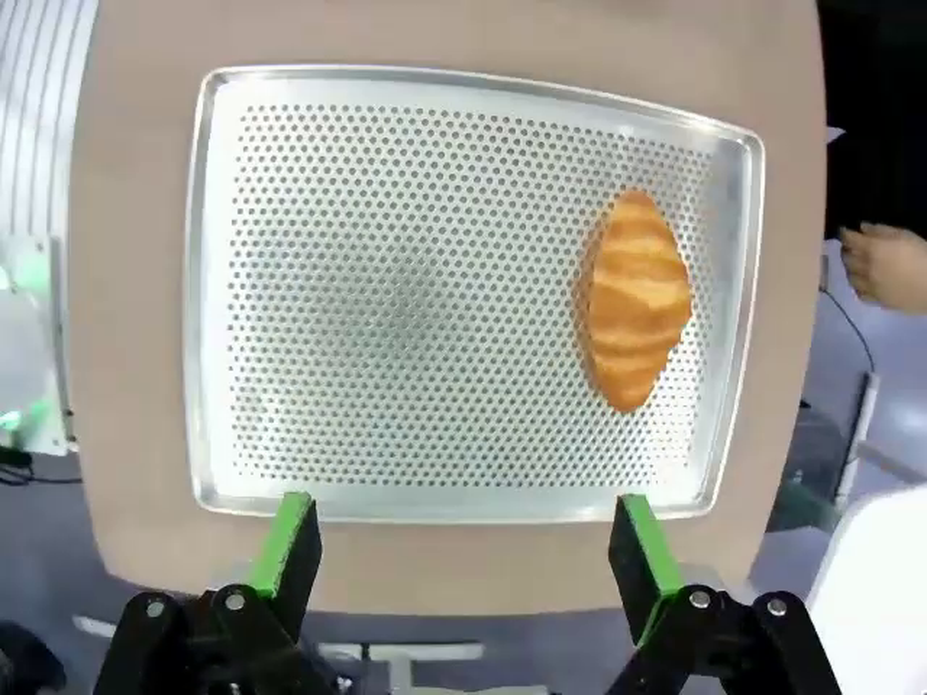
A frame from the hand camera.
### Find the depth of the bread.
0.305 metres

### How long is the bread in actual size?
0.141 metres

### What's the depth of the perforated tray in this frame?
0.325 metres

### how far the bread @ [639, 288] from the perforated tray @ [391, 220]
0.161 metres

